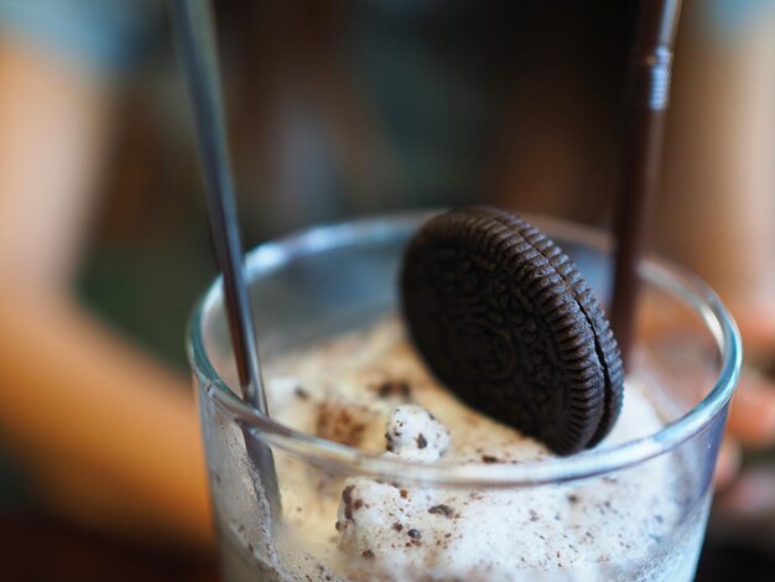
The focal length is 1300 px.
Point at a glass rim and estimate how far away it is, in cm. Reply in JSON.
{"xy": [469, 471], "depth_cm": 18.0}
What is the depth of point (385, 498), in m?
0.19
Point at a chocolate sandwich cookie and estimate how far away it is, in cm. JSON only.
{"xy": [513, 326], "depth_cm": 21.1}
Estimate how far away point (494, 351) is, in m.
0.22
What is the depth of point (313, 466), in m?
0.19
